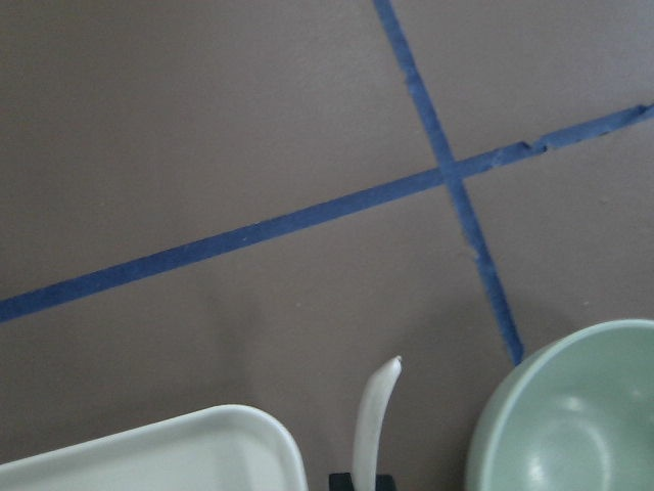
- the spot at column 18, row 409 camera range (centimetres): 21.1
- the spot at column 274, row 237 camera range (centimetres): 23.9
- the spot at column 489, row 46 camera range (centimetres): 27.4
- the spot at column 585, row 416 camera range (centimetres): 23.4
- the spot at column 581, row 343 camera range (centimetres): 20.0
- the spot at column 190, row 88 camera range (centimetres): 24.9
